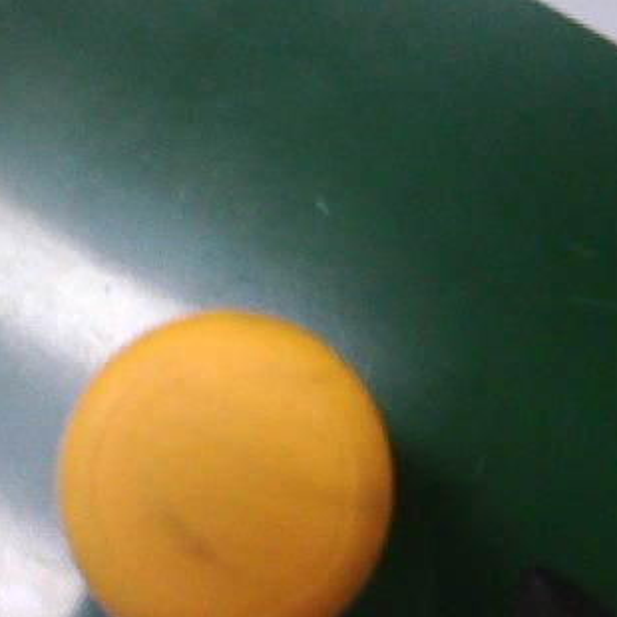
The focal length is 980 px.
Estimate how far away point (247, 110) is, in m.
0.186
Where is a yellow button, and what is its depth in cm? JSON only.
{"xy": [229, 478], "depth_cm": 10.9}
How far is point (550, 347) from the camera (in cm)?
18.0
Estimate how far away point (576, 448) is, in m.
0.179
